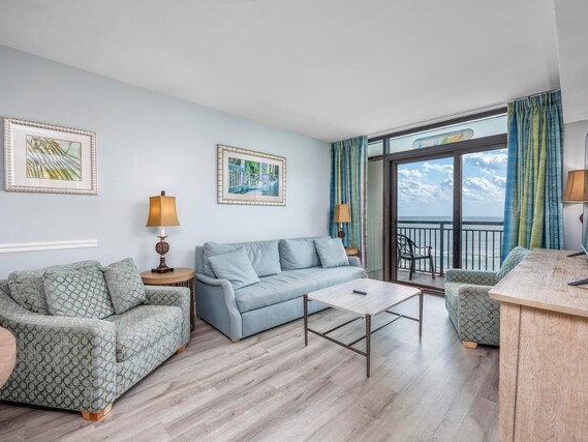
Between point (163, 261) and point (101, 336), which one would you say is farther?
point (163, 261)

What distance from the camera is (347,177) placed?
4682mm

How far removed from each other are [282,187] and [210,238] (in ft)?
4.45

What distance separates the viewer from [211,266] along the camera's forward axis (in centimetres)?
292

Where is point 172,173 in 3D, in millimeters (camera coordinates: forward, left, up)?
(3120, 1368, 535)

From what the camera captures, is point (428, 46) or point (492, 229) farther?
point (492, 229)

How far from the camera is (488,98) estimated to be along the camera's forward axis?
299 centimetres

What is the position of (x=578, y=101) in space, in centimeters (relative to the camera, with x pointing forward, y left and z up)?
(231, -249, 104)

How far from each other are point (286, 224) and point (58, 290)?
2842 mm

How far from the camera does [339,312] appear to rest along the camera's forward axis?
325 centimetres

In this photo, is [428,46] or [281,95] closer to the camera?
[428,46]

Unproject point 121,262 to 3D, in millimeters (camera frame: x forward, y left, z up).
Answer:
(2435, 1503, -362)

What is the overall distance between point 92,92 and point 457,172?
14.1 feet

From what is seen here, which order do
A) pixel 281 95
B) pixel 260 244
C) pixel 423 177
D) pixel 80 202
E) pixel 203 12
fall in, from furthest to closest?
pixel 423 177, pixel 260 244, pixel 281 95, pixel 80 202, pixel 203 12

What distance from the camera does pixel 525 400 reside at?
1.01 meters

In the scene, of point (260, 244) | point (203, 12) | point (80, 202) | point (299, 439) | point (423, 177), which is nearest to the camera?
point (299, 439)

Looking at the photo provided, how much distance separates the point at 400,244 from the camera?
4.85 meters

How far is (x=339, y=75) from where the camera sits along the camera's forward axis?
256cm

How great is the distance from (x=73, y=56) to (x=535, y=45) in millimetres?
3699

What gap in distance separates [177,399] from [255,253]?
184 cm

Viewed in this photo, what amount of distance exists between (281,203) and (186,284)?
181cm

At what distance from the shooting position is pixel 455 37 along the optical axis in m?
1.98

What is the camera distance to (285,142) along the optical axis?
13.9 ft
